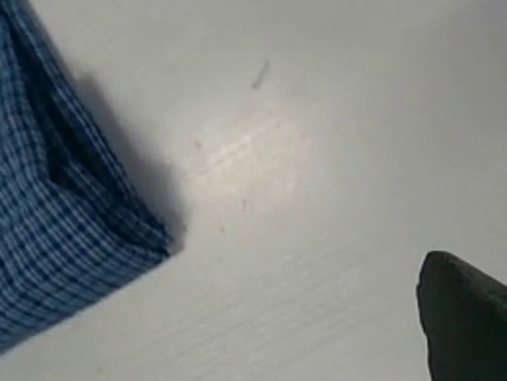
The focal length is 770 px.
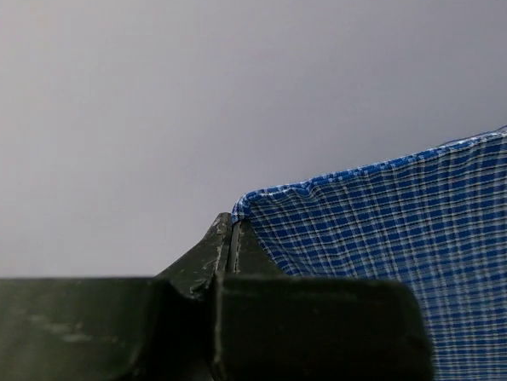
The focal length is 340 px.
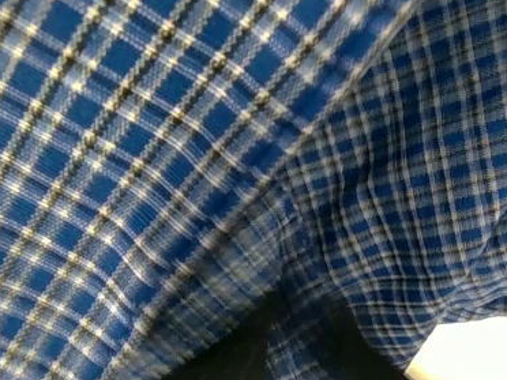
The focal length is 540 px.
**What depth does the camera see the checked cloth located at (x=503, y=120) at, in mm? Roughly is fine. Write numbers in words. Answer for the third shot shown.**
one hundred eleven millimetres

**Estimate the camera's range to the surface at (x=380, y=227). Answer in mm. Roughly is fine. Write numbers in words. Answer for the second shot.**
one hundred sixty millimetres

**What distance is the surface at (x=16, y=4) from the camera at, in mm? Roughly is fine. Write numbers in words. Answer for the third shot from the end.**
three hundred sixty-two millimetres

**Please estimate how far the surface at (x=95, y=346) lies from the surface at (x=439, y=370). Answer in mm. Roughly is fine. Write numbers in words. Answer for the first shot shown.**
two hundred eighty-eight millimetres

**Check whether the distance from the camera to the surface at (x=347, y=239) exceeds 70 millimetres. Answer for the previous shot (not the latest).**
yes

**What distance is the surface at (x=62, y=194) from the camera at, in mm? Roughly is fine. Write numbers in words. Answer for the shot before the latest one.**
three hundred forty-eight millimetres

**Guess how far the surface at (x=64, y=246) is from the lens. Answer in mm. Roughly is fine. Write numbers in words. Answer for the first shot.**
three hundred thirty-three millimetres

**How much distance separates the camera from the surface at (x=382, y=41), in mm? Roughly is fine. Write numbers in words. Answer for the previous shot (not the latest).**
two hundred eighty-five millimetres

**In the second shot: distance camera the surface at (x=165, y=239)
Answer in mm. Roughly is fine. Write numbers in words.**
three hundred fifty-nine millimetres

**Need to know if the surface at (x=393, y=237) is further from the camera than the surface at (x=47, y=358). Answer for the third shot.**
yes

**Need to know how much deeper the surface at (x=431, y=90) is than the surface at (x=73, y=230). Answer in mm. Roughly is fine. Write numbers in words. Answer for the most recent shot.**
thirty-five millimetres

